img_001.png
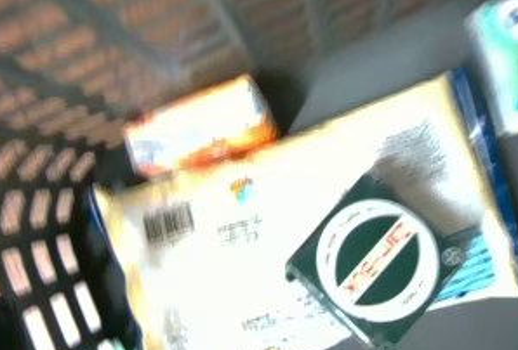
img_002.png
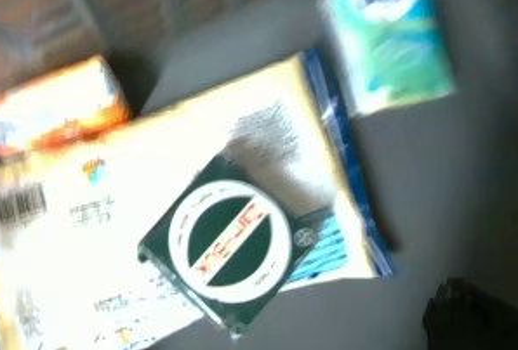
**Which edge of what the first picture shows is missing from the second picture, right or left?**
left

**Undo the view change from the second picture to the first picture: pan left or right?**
right

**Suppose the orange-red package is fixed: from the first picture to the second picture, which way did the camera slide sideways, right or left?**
right

